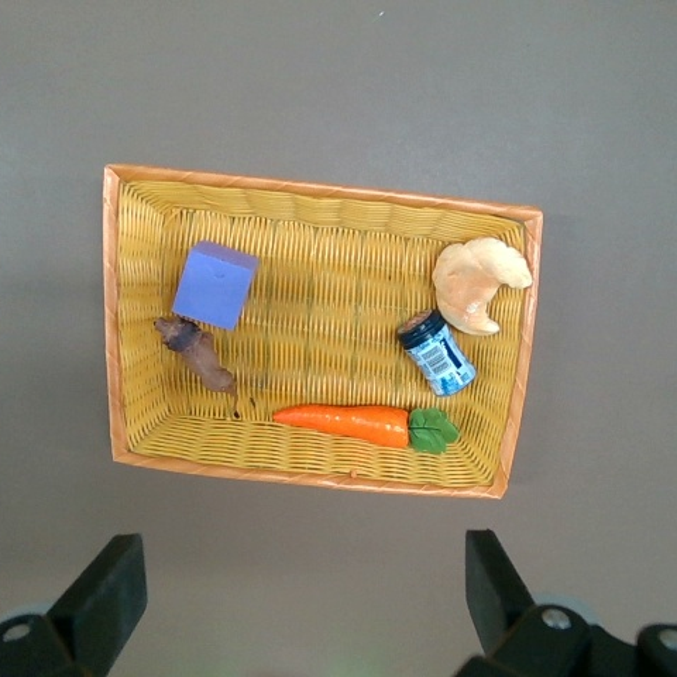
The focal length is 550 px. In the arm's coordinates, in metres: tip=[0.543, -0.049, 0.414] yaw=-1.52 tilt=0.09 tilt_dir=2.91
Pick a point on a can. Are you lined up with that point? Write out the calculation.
Can: at (426, 337)
Spot straight below the gripper: (338, 318)
Error right in the image ≈ 0.085 m
Error up in the image ≈ -0.011 m
Image right, in the arm's axes = (cos(yaw), sin(yaw)) = (cos(-1.52), sin(-1.52)) = (0.051, -0.999)
Image up, in the arm's axes = (-sin(yaw), cos(yaw)) = (0.999, 0.051)
Move = error right × image right + error up × image up = 0.085 × (0.051, -0.999) + (-0.011) × (0.999, 0.051) = (-0.007, -0.085) m
New position = tip + move = (0.543, -0.049) + (-0.007, -0.085) = (0.536, -0.134) m
Distance to move = √((-0.007)² + (-0.085)²) = 0.085 m
Lined up (within 0.02 m)? 0.085 ≥ 0.02, so no
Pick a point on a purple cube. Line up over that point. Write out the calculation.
Purple cube: at (216, 281)
Spot straight below the gripper: (338, 318)
Error right in the image ≈ -0.108 m
Error up in the image ≈ 0.046 m
Image right, in the arm's axes = (cos(yaw), sin(yaw)) = (cos(-1.52), sin(-1.52)) = (0.051, -0.999)
Image up, in the arm's axes = (-sin(yaw), cos(yaw)) = (0.999, 0.051)
Move = error right × image right + error up × image up = -0.108 × (0.051, -0.999) + 0.046 × (0.999, 0.051) = (0.040, 0.110) m
New position = tip + move = (0.543, -0.049) + (0.040, 0.110) = (0.583, 0.061) m
Distance to move = √(0.040² + 0.110²) = 0.117 m
Lined up already (within 0.02 m)? 0.117 ≥ 0.02, so no
